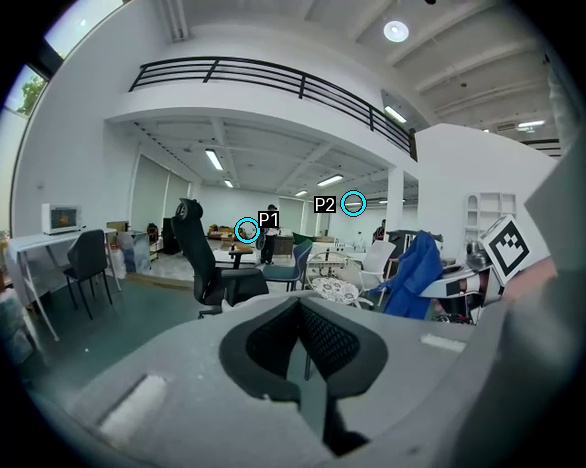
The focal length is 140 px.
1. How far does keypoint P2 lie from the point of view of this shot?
5.19m
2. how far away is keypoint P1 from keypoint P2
4.45m
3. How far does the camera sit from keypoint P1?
5.60m
